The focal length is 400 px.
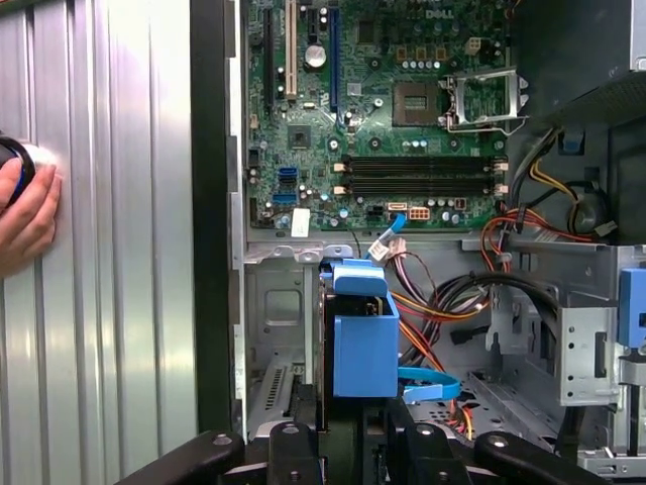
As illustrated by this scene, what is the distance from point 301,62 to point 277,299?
0.747 ft

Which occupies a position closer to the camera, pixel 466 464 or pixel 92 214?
pixel 466 464

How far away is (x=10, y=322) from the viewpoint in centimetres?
39.5

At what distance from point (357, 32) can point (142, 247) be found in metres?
0.294

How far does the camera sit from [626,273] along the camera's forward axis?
0.234m

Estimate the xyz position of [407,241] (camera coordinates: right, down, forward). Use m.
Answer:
(0.082, -0.006, 0.390)

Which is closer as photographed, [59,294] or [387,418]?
[387,418]

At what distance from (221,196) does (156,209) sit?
20.5 centimetres

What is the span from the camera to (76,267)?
0.397m

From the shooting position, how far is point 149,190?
395mm

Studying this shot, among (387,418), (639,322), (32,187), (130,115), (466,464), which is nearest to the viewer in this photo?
(466,464)

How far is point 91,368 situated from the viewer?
0.400 meters

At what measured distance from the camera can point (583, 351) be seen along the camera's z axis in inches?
9.45

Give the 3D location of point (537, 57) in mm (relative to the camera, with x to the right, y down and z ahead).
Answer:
(183, -163, 336)

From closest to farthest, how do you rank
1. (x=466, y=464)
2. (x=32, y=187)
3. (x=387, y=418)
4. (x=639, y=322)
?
(x=466, y=464) → (x=387, y=418) → (x=639, y=322) → (x=32, y=187)

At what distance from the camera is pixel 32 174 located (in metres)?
0.368

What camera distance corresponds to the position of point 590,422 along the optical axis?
10.25 inches

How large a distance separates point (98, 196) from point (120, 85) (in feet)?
0.368

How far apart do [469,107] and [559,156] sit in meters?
0.105

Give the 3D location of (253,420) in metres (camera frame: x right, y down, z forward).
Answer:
(-0.047, 0.118, 0.272)

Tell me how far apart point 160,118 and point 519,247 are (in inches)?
14.10

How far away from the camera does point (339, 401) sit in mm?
130

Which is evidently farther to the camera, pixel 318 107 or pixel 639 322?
pixel 318 107
